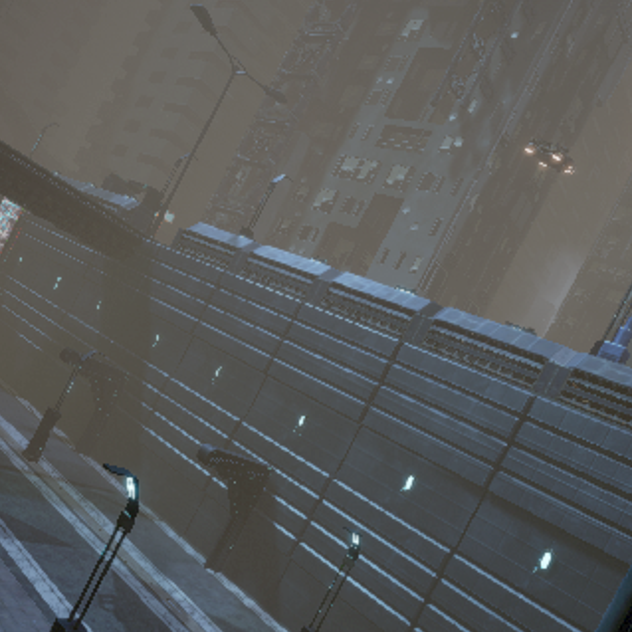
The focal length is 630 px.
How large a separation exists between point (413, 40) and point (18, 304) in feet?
117

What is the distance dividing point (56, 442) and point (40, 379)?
25.7 ft

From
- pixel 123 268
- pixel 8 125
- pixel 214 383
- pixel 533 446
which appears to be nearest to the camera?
pixel 533 446

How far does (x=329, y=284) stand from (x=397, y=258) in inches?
703

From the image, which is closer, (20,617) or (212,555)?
(20,617)

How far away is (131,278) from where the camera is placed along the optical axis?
38129 millimetres

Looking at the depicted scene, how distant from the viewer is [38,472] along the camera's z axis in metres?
27.5

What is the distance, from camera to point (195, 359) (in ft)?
106

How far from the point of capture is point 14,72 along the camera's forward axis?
88618mm

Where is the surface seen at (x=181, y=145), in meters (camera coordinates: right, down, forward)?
(-13.94, -17.14, 73.65)

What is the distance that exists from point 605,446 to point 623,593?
45.7 ft

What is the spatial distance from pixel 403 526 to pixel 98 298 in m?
25.7

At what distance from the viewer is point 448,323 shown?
80.7 ft

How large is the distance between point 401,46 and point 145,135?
31543mm

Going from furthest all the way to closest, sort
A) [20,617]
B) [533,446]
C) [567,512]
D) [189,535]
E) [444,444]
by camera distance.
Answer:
[189,535] → [444,444] → [533,446] → [567,512] → [20,617]

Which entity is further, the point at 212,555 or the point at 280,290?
the point at 280,290

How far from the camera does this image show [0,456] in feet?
89.9

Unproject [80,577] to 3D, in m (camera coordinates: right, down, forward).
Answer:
(-7.38, 8.23, 19.30)

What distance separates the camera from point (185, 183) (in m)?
75.0

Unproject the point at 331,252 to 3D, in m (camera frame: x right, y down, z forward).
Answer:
(1.43, -4.59, 52.48)

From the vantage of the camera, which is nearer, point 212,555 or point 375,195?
point 212,555

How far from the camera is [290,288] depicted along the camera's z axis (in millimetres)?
30899

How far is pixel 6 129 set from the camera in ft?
293
